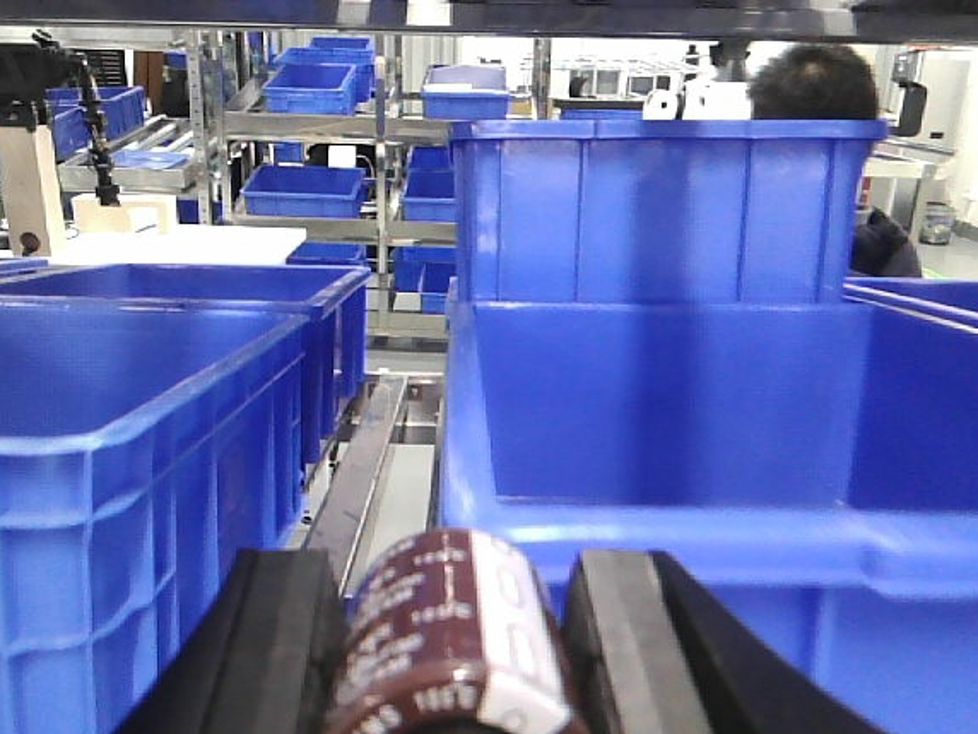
[request] How far off is the cylindrical capacitor located at (455,722) from the blue plastic bin located at (679,209)? Tell me briefly.
[reply] Somewhere around 629 millimeters.
[request] Actual length of the blue plastic bin located at (679,209), please. Tell me briefly.
[reply] 312 millimeters end to end.
[request] Estimate how far from the lens the cylindrical capacitor located at (455,722) is. Answer in a sentence.
[reply] I'd say 88 millimeters.
[request] Measure the width of the blue plastic bin located at (679,209) from the image. Tell me briefly.
[reply] About 139 millimeters across.
[request] Report the depth value at the blue plastic bin located at (679,209). Answer in a sentence.
[reply] It's 663 millimeters away.
